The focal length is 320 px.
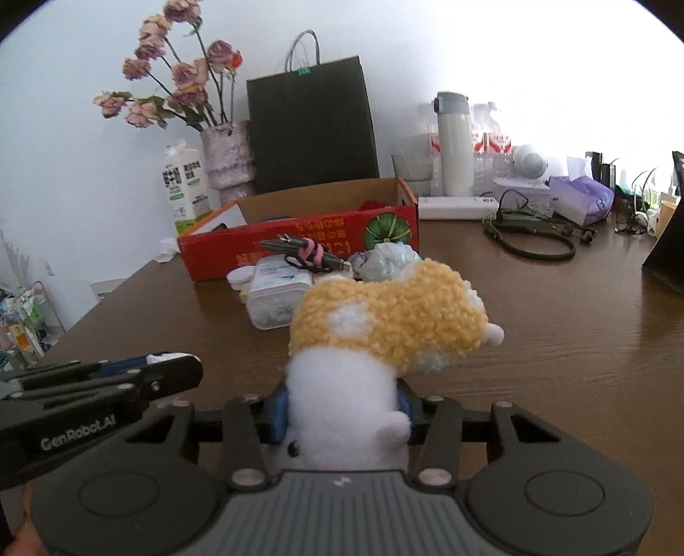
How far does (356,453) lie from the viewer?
91 millimetres

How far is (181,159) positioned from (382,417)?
0.693 meters

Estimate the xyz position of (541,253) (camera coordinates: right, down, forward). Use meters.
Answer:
(0.256, -0.070, 0.351)

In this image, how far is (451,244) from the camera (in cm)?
42.4

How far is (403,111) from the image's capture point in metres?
0.607

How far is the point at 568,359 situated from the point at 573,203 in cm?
40.6

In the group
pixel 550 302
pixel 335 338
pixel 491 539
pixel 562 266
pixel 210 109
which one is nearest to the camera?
pixel 491 539

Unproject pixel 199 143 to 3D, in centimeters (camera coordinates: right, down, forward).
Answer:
(-35.0, -39.3, 63.2)

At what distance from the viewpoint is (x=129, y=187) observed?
80.3 cm

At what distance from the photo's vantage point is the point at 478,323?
0.426 feet

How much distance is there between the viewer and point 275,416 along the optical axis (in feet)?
0.309

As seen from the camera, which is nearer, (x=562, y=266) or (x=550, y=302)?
(x=550, y=302)

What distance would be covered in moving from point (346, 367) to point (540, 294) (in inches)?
10.67

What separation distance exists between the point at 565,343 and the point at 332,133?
0.545m

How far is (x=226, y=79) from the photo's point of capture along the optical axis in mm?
508

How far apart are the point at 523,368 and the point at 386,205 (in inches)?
17.04

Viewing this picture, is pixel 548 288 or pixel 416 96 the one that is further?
pixel 416 96

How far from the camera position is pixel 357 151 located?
56.9 centimetres

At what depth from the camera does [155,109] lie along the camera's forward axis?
0.499 m

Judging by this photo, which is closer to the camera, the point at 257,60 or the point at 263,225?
the point at 263,225

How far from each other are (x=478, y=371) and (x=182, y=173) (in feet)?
2.188

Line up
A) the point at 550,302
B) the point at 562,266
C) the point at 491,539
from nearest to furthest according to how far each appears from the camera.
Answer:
the point at 491,539 < the point at 550,302 < the point at 562,266

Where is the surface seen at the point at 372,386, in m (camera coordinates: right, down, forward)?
(0.010, 0.028, 0.109)
